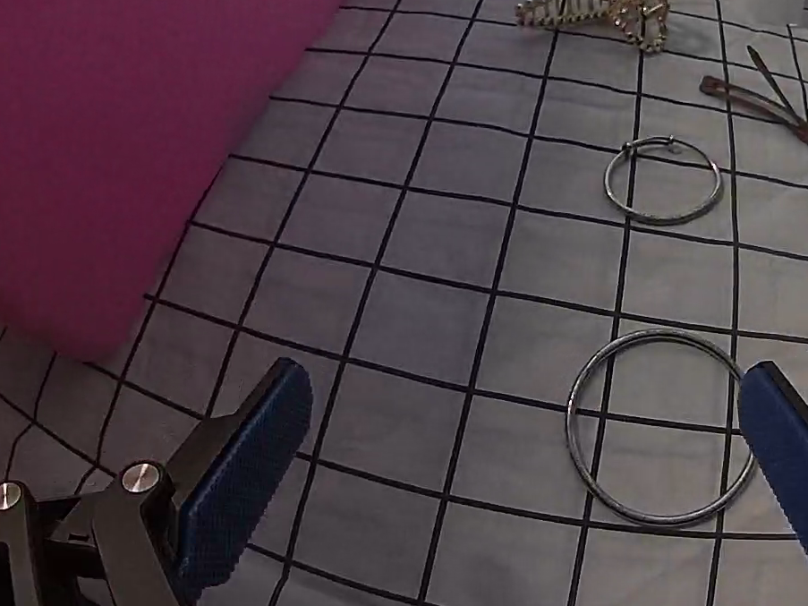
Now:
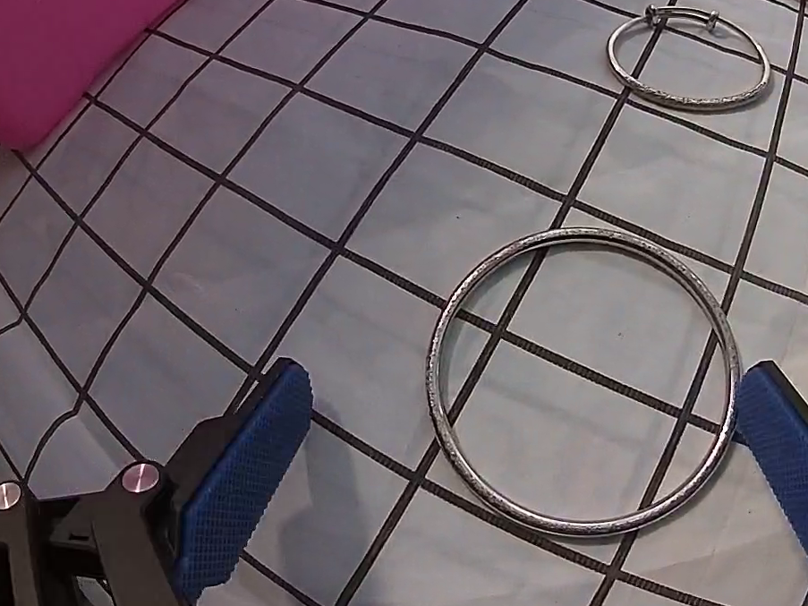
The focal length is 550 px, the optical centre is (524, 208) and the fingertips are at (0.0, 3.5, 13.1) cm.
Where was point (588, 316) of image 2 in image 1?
[653, 387]
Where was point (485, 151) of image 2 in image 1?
[547, 292]
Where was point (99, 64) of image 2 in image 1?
[153, 266]
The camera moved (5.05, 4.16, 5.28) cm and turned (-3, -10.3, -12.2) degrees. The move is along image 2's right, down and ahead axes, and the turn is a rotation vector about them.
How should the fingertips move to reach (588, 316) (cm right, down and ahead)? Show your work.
Match in image 1: (653, 387)
Lens distortion: small
Corrected for the turn = (653, 387) rotated by (3, 10.3, 12.2) degrees = (719, 399)
Parallax in x = 719 - 588 = 131 px
Pixels from centre = 719 - 524 = 195 px
Depth = (focal length * move right - pixels from centre * move ahead) / parallax = (550 * 5.05 - 195 * 5.28) / 131 = (2777.5 - 1029.6) / 131 = 1747.9 / 131 = 13.3 cm
Right of the camera = (x - centre x) * depth / focal length = (588 - 524) * 13.3 / 550 = 1.5 cm
Down from the camera = (y - centre y) * depth / focal length = (316 - 208) * 13.3 / 550 = 2.6 cm
Offset = (right, down, depth) - fingertips = (1.5, 2.6, 13.3) - (0.0, 3.5, 13.1) = (1.5, -0.9, 0.2) cm
Between the fingers? maybe
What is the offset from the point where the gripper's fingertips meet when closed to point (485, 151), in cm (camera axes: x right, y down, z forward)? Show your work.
Match in image 1: (547, 292)
Lens distortion: small
Corrected for the turn = (547, 292) rotated by (3, 10.3, 12.2) degrees = (631, 278)
Parallax in x = 631 - 485 = 146 px
Pixels from centre = 631 - 524 = 107 px
Depth = (focal length * move right - pixels from centre * move ahead) / parallax = (550 * 5.05 - 107 * 5.28) / 146 = (2777.5 - 564.96) / 146 = 2212.54 / 146 = 15.2 cm
Right of the camera = (x - centre x) * depth / focal length = (485 - 524) * 15.2 / 550 = -1.1 cm
Down from the camera = (y - centre y) * depth / focal length = (151 - 208) * 15.2 / 550 = -1.6 cm
Offset = (right, down, depth) - fingertips = (-1.1, -1.6, 15.2) - (0.0, 3.5, 13.1) = (-1.1, -5.1, 2.1) cm
Between the fingers? no
